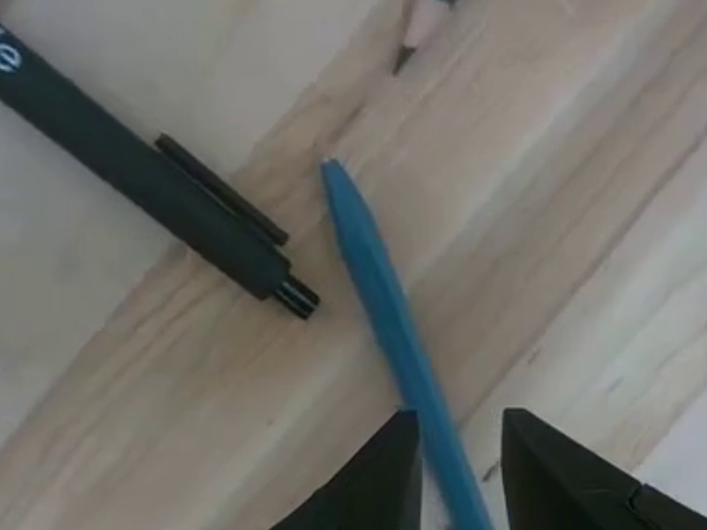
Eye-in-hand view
- If your gaze crosses the photo side to side and lands on the black pen at (88, 123) earlier than the blue pen at (412, 393), which edge is it heading toward, left or right?
= right
- If the image is covered over from the top downward, is the black pen at (88, 123) hidden before the blue pen at (412, 393)?
= yes
- On the horizontal interval spanning the centers of the blue pen at (412, 393) and the black pen at (88, 123), which end, left or right, is the black pen at (88, 123) at?
= left
